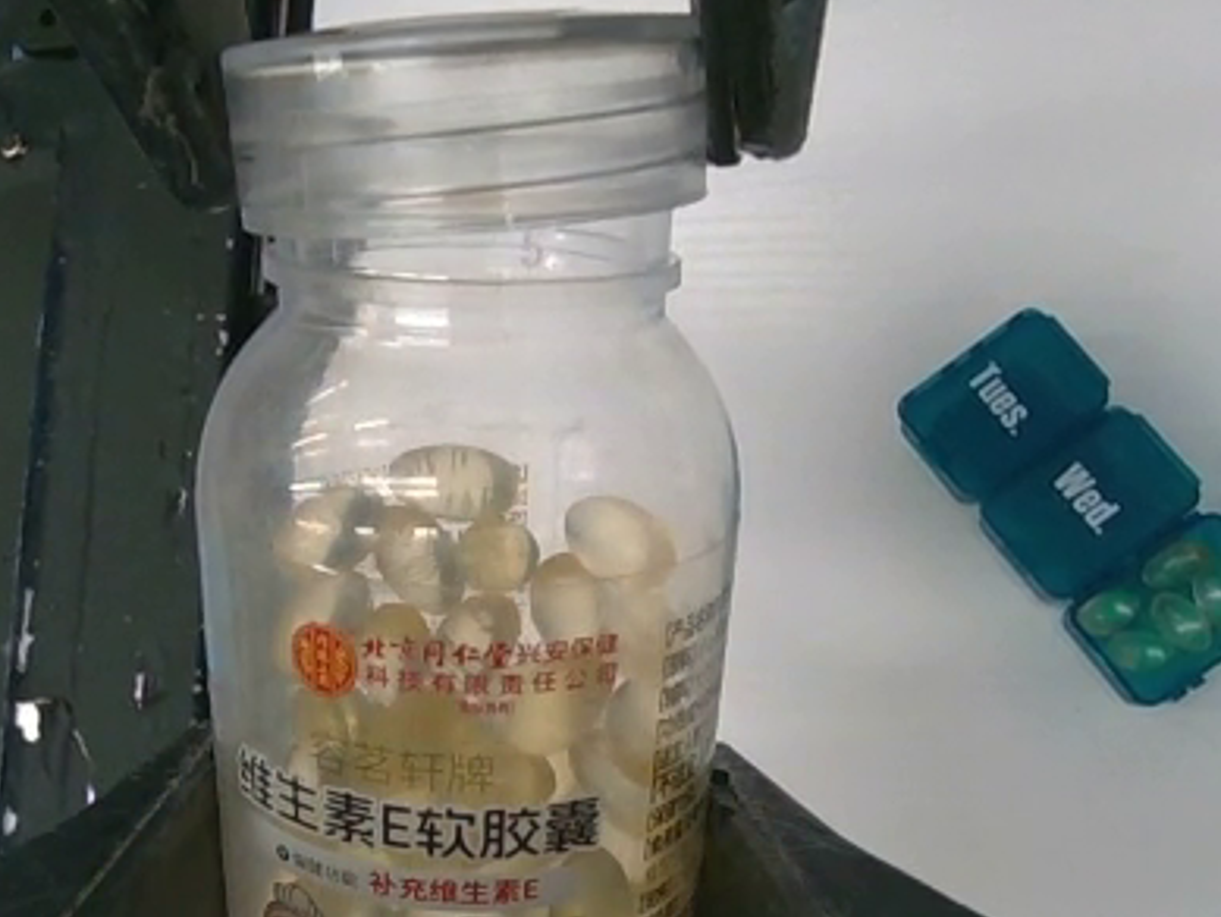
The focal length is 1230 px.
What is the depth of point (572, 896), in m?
0.108
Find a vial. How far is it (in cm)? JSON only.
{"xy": [469, 488], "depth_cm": 9.6}
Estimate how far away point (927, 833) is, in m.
0.286
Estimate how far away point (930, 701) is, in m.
0.289
